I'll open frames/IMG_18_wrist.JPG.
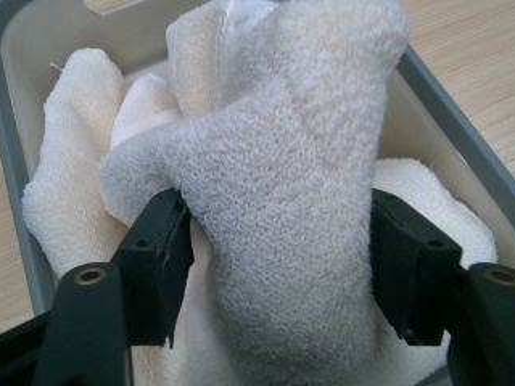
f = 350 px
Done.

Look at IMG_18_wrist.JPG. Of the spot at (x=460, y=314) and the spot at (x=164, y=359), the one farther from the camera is the spot at (x=164, y=359).
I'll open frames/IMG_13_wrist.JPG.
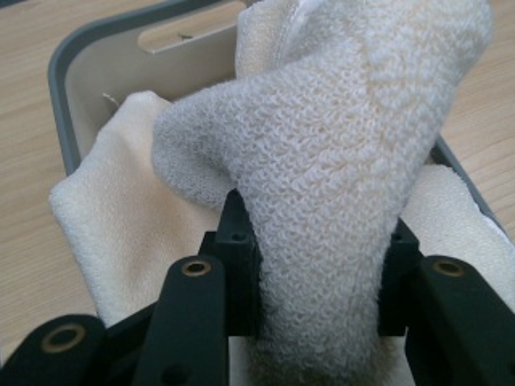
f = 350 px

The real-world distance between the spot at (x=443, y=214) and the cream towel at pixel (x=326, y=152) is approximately nine centimetres.
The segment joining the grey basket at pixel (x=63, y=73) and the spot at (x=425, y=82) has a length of twenty-three centimetres.
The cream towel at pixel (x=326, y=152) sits eight centimetres from the camera.
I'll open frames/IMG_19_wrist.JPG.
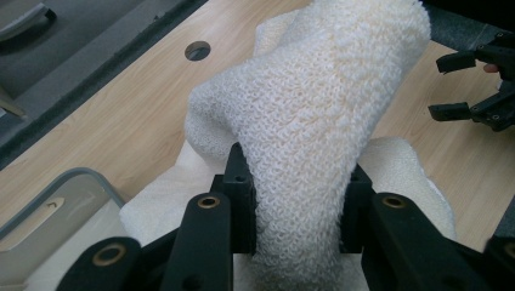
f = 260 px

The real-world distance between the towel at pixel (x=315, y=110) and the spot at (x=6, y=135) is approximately one hundred sixty-one centimetres.
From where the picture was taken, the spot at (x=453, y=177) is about thirty-four centimetres away.
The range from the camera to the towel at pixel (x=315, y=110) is eight centimetres.
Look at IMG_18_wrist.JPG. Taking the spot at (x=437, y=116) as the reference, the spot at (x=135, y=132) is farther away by four centimetres.
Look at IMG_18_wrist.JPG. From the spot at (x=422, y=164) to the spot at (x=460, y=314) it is eleven centimetres.
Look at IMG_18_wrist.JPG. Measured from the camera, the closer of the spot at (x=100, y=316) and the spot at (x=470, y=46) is the spot at (x=100, y=316).
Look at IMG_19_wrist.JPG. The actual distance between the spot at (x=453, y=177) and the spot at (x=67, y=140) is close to fifty-eight centimetres.
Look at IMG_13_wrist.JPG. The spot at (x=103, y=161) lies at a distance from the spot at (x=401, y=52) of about thirteen centimetres.
